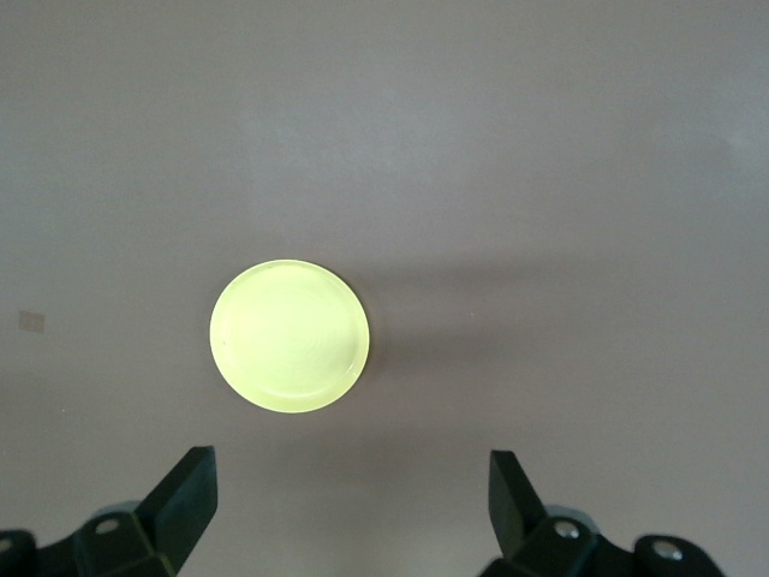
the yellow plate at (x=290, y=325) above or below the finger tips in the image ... above
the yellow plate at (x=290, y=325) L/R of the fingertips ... left
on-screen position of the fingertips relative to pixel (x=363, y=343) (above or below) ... below
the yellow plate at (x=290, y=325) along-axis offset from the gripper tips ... 389 mm
